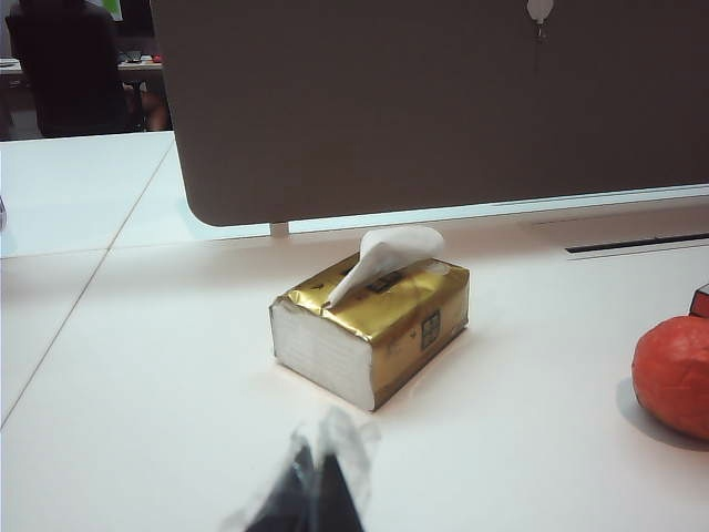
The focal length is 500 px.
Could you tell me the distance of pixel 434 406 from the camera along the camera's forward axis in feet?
1.145

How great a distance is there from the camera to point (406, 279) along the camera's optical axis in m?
0.389

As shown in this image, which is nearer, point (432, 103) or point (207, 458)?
point (207, 458)

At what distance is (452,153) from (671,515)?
17.60 inches

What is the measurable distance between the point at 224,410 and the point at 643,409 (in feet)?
0.938

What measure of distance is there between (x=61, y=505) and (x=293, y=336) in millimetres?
169

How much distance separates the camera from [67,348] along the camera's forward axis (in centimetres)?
42.1

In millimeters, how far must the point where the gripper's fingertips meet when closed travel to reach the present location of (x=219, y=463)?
241

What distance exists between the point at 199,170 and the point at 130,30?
330.9 cm

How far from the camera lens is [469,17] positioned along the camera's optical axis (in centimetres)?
55.0

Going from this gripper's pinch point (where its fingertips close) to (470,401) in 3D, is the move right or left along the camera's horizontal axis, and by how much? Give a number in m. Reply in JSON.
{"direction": "right", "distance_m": 0.084}

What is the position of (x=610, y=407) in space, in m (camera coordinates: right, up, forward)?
(0.169, -0.096, 0.345)

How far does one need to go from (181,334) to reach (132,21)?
11.456 ft

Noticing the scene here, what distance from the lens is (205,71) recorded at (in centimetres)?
51.9

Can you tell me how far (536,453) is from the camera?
31.0 centimetres

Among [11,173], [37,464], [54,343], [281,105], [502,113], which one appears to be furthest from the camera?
[11,173]

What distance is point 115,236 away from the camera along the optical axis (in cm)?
63.7

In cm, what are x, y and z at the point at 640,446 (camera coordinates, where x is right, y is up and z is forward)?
(17.2, -11.1, 31.3)

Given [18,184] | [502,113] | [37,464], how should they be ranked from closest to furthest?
1. [37,464]
2. [502,113]
3. [18,184]

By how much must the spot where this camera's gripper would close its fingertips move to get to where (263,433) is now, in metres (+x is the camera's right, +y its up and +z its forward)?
(-0.057, -0.071, 0.234)

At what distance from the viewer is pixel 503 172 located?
64.4 cm

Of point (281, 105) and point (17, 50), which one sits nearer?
point (281, 105)

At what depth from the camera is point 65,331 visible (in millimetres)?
444

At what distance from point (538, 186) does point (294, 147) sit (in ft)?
1.065

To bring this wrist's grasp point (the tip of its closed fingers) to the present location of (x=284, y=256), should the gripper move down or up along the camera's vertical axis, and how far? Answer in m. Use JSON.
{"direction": "up", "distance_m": 0.050}

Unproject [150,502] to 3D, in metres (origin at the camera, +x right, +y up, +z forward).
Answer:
(-0.120, -0.132, 0.284)

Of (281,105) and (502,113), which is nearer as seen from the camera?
(281,105)
